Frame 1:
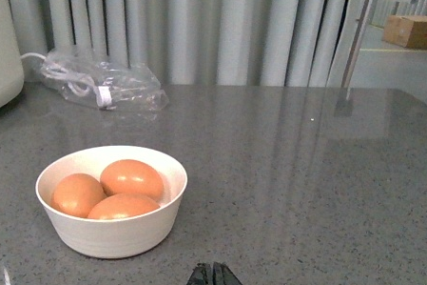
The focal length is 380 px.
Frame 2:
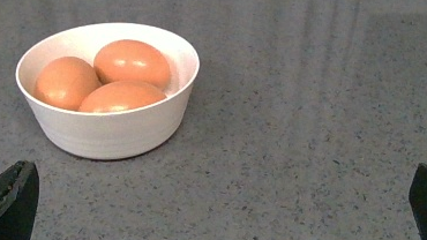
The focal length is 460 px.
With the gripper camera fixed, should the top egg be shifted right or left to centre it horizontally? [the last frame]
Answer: right
